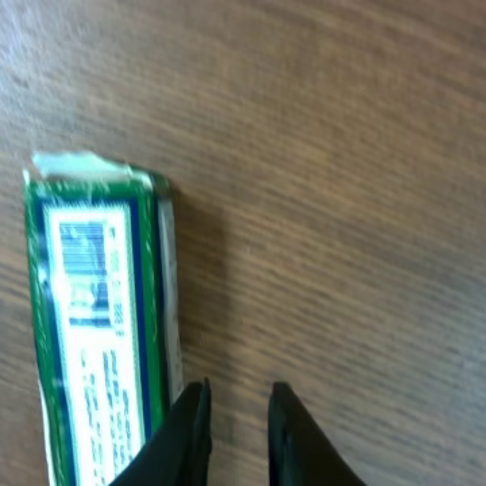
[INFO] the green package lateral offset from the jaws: left 29 mm
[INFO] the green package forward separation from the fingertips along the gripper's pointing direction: 12 mm
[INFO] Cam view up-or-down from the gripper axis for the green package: up
